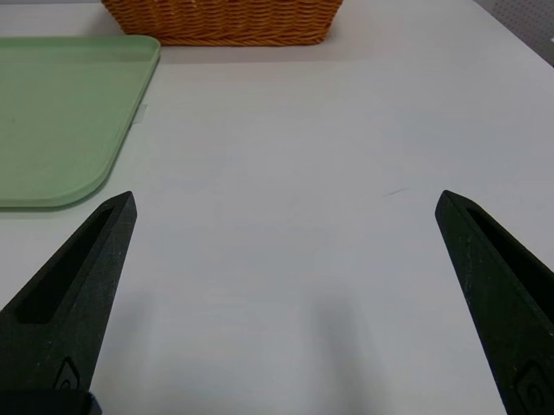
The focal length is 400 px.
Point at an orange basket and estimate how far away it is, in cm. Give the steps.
Pixel: (181, 22)
Edge pixels: (118, 23), (331, 23)
Apparent span = 331 − 118 = 213 px
Actual span ≈ 22.7 cm
Depth = focal length × actual span / apparent span = 400 × 22.7 / 213 = 42.6 cm
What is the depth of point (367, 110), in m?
0.341
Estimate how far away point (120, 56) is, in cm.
41.5
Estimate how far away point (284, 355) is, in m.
0.188
